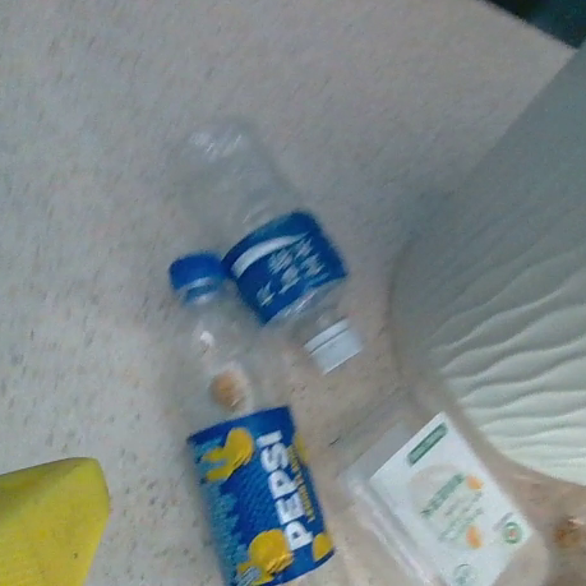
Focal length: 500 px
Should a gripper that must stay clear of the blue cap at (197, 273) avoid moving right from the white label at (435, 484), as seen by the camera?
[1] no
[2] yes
1
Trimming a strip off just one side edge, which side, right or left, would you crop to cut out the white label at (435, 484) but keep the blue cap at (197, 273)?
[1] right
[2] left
1
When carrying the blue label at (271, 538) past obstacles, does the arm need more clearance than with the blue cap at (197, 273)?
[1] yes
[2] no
1
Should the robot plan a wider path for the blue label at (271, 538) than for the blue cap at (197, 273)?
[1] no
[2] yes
2
